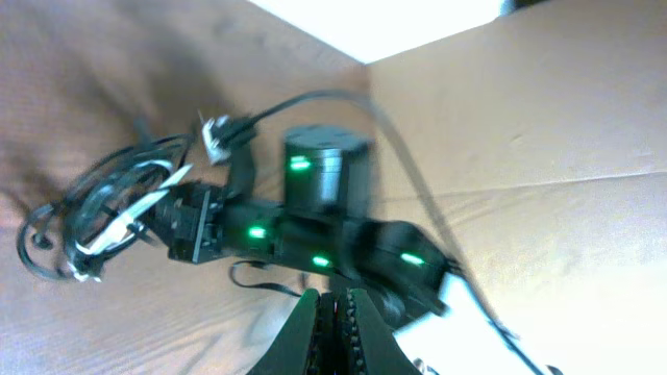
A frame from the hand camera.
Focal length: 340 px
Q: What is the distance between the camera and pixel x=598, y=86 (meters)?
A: 0.722
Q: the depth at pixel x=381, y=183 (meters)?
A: 1.005
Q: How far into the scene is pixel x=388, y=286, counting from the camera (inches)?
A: 9.3
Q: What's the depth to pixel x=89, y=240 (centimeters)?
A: 31.2
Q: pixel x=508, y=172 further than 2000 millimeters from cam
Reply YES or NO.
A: NO
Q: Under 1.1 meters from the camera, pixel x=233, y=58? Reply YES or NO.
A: YES
